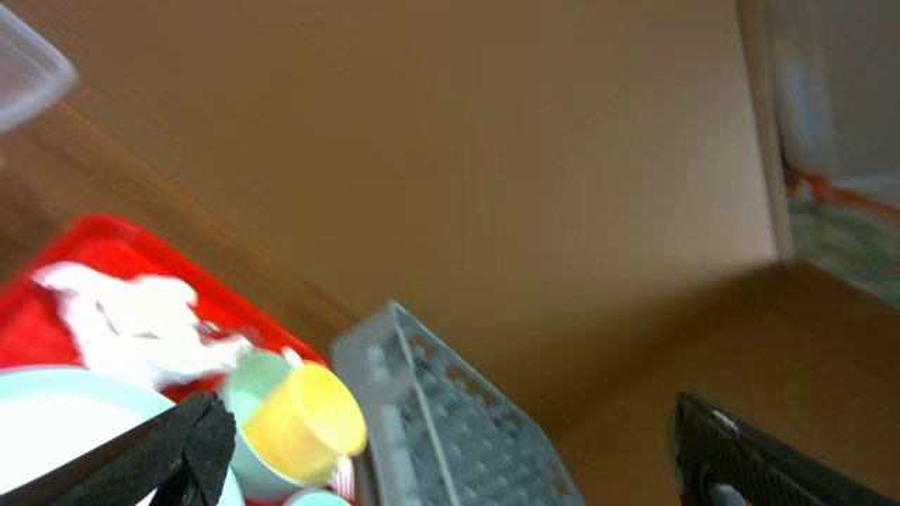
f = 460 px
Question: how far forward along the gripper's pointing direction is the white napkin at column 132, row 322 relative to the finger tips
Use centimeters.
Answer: 20.1

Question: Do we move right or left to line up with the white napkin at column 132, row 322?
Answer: left

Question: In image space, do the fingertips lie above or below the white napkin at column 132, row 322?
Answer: below

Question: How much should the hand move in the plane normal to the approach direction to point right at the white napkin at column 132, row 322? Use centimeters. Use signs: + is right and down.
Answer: [-23.1, 11.7]

